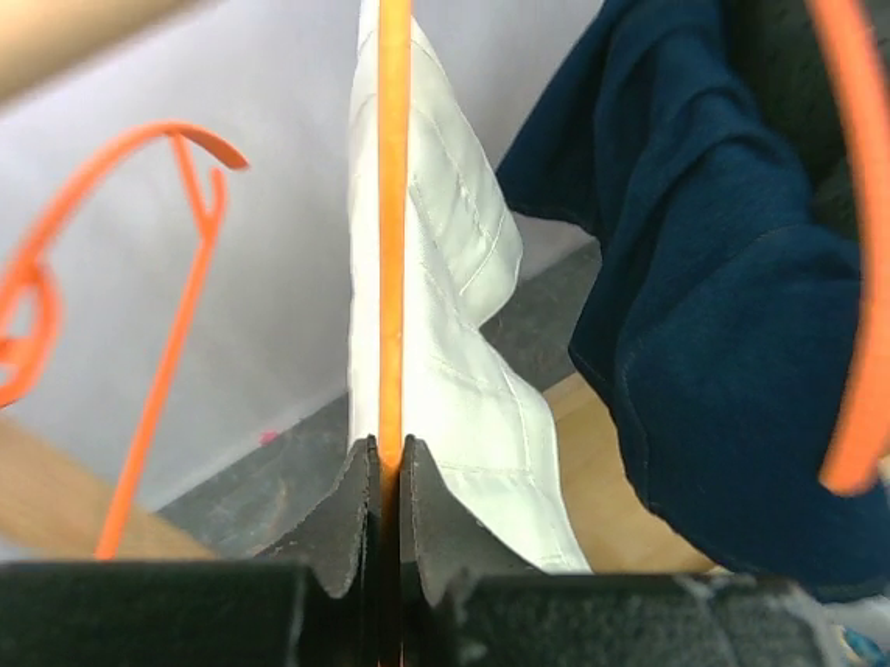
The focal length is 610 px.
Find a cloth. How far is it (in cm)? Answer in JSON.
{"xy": [714, 333], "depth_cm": 25.1}
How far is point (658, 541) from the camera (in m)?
0.57
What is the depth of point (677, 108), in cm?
31.1
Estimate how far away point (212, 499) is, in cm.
71.7
